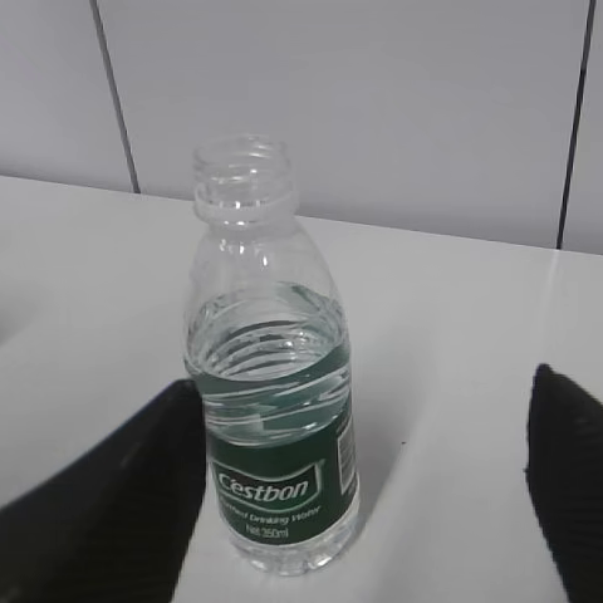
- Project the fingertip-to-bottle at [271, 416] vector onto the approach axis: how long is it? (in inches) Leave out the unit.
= 2.9
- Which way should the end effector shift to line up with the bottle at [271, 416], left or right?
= left
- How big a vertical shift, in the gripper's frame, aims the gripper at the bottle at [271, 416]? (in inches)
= down by 2.2
